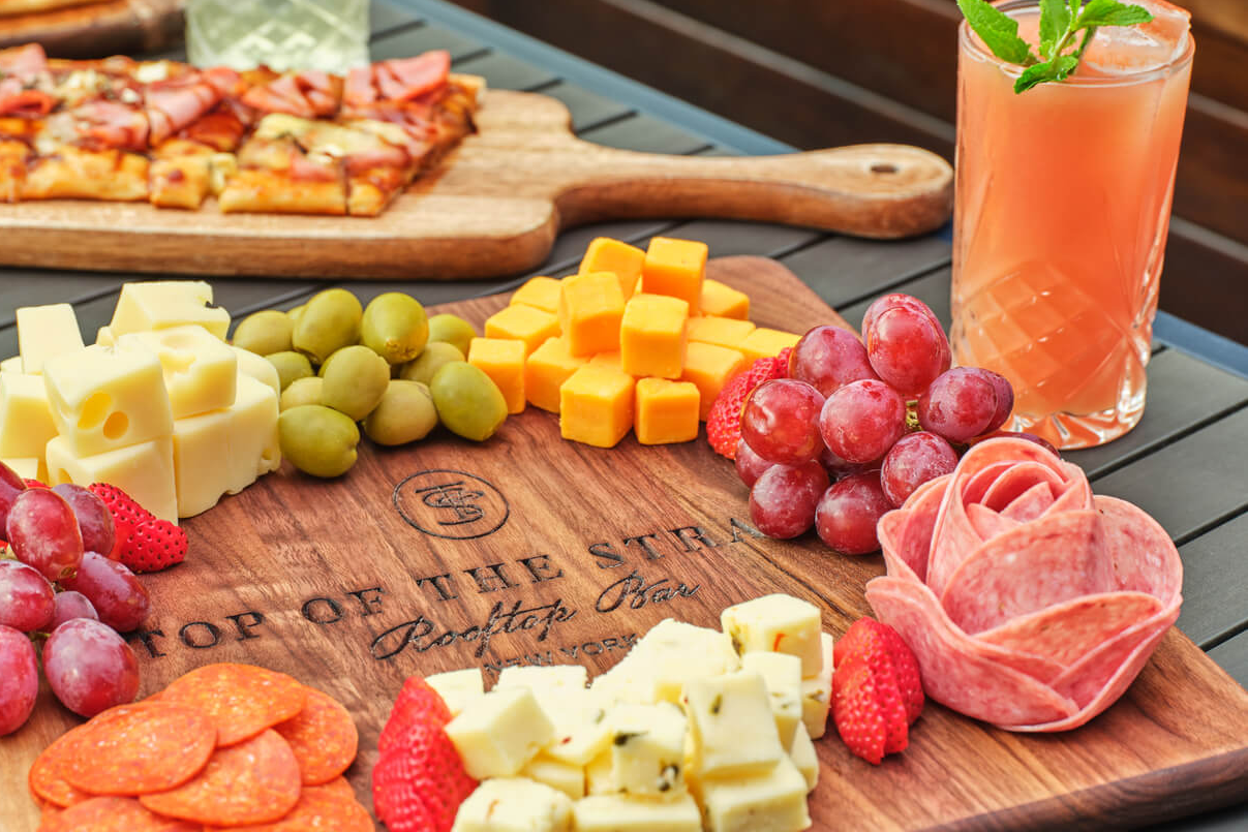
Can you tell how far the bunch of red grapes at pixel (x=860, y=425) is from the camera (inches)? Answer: 29.8
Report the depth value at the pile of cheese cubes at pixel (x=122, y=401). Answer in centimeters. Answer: 75.3
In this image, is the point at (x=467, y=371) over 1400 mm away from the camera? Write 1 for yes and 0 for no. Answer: 0
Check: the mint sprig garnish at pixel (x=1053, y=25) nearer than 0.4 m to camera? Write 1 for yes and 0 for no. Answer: 0
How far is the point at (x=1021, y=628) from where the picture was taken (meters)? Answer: 0.692
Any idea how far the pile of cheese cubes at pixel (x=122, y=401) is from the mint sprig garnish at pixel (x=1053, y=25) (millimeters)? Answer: 300
